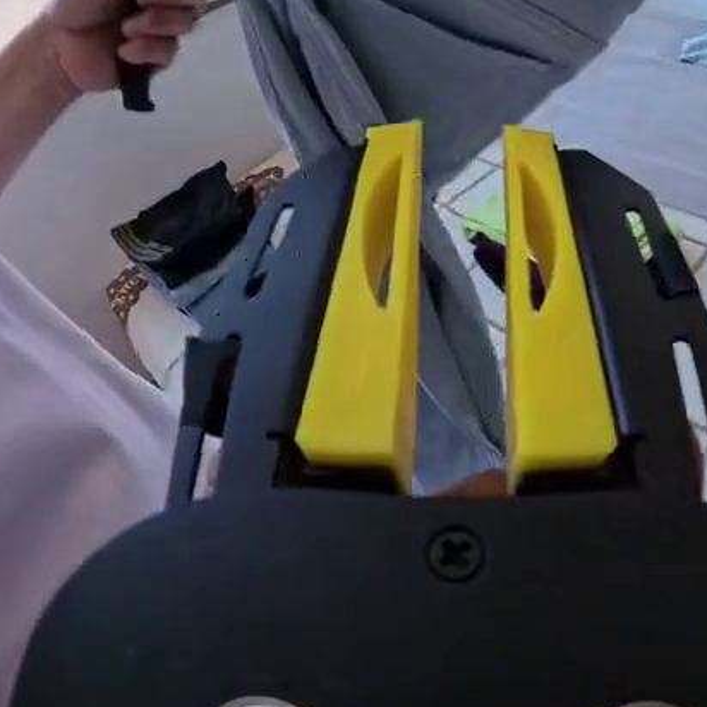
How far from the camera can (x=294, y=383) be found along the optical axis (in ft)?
0.248

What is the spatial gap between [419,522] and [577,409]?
0.028 meters

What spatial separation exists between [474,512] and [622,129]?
145.4cm

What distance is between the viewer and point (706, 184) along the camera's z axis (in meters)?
0.912

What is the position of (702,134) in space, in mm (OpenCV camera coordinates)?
(979, -565, 1005)

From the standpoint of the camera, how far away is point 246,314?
0.083 meters

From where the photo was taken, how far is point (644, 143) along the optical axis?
106.2 cm

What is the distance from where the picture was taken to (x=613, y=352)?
0.222ft

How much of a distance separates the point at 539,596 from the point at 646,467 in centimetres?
2.4

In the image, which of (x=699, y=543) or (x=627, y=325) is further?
(x=627, y=325)

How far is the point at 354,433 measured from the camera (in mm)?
71

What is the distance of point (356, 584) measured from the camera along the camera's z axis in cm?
5.4

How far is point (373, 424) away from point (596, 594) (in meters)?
0.037

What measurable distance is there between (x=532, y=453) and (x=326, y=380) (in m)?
0.032

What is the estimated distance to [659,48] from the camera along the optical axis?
4.276 ft

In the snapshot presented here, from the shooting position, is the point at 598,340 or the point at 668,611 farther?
the point at 598,340

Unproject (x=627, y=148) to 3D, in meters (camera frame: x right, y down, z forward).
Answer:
(0.741, -0.527, 1.070)

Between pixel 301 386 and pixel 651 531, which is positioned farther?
pixel 301 386

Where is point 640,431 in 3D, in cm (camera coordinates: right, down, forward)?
(3.9, 1.3, 6.1)

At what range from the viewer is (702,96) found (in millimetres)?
1085
